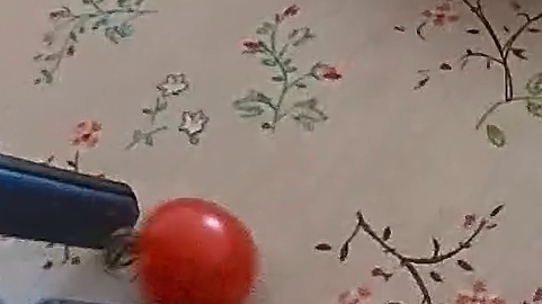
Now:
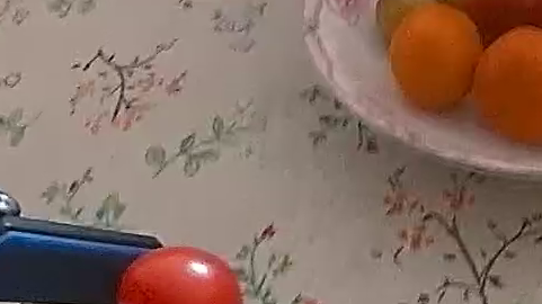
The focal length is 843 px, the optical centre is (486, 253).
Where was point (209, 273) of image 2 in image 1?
moved
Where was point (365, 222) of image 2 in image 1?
[389, 0]
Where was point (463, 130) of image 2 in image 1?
out of view
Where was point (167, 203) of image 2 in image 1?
out of view
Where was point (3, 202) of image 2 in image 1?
moved
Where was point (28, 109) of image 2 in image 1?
out of view
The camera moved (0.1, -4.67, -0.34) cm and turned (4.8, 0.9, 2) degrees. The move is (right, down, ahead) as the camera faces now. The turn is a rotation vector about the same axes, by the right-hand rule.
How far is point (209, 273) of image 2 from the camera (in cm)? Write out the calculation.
Same point in image 1: it moved, so can't triangulate
Depth by eye ≈ 17.6 cm
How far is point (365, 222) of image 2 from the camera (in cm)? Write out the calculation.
Same point in image 1: (389, 0)
Lens distortion: too large to triangulate
Depth by eye ≈ 26.2 cm
